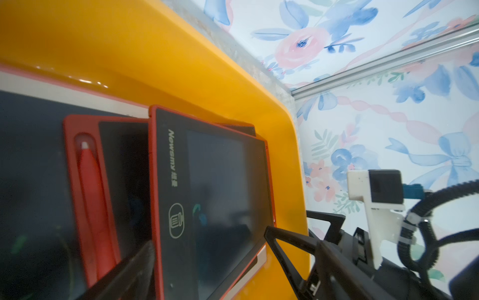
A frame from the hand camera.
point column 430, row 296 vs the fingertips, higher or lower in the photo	Lower.
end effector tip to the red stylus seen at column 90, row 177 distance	0.096m.
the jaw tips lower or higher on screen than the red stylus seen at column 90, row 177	Lower.
